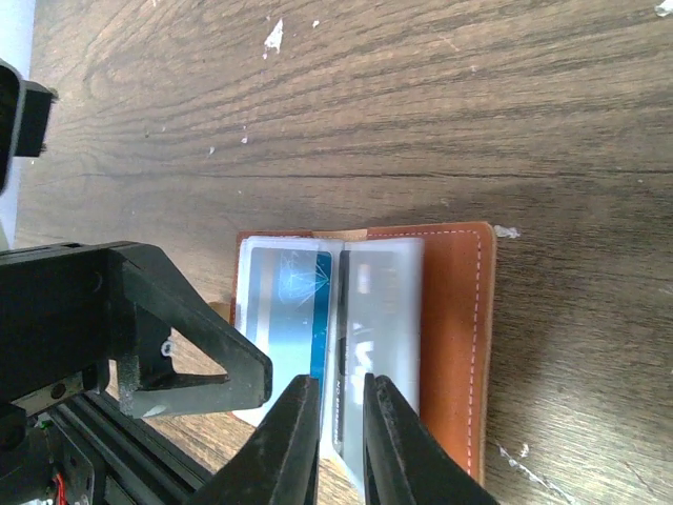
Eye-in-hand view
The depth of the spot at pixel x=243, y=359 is 0.13 metres.
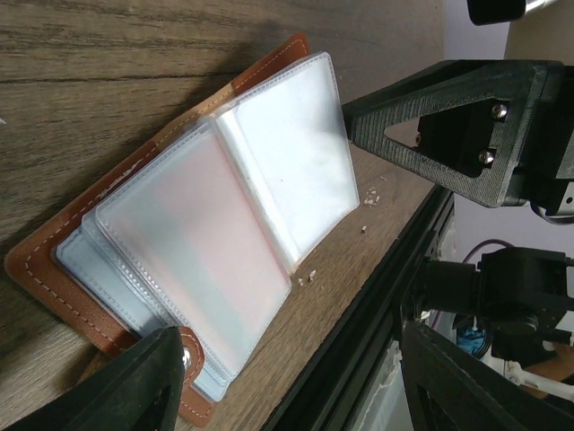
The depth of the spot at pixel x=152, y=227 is 0.11 metres.
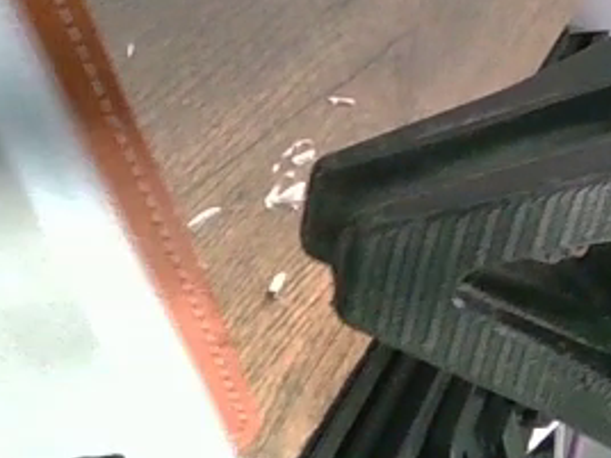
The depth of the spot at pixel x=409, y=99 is 0.32 metres.
